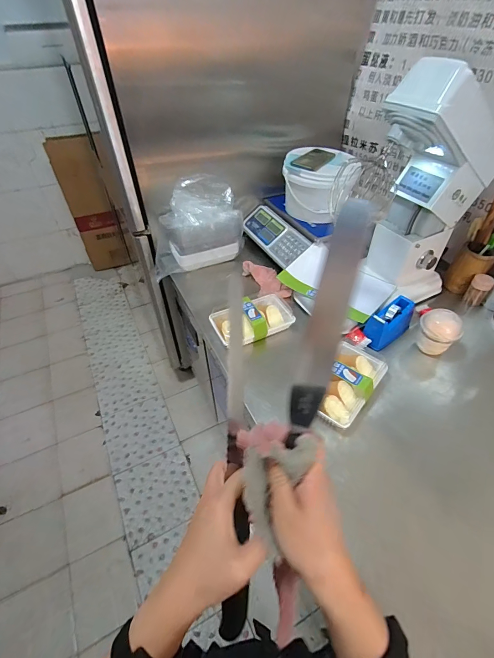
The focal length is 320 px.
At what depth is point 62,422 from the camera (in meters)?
1.487

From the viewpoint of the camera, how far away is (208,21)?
63.88 inches

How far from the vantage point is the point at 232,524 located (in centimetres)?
28.9

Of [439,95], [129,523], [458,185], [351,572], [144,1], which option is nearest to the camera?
[351,572]

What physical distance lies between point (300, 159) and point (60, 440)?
1.474 m

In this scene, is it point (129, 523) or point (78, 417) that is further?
point (78, 417)

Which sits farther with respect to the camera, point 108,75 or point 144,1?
point 144,1

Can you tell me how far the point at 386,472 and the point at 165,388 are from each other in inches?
49.10

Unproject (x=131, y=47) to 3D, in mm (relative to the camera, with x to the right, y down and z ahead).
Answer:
(-576, -1399, 1592)

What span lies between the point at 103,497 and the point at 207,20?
229.4 centimetres

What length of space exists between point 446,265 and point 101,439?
1521 mm

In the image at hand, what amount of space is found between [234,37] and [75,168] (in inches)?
44.77

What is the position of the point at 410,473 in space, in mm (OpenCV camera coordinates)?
(308, 272, 603)

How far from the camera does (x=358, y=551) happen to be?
513 mm

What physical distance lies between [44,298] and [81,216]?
0.584 metres

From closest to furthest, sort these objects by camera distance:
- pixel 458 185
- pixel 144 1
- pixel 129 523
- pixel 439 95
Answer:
pixel 439 95 < pixel 458 185 < pixel 129 523 < pixel 144 1

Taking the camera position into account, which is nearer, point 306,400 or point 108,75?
point 306,400

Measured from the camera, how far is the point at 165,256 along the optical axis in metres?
1.043

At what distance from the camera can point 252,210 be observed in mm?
1156

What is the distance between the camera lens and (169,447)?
1449 mm

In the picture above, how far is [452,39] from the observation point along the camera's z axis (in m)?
0.793

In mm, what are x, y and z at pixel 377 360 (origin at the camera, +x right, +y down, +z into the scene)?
(295, 70, 724)

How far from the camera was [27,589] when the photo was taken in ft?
3.579
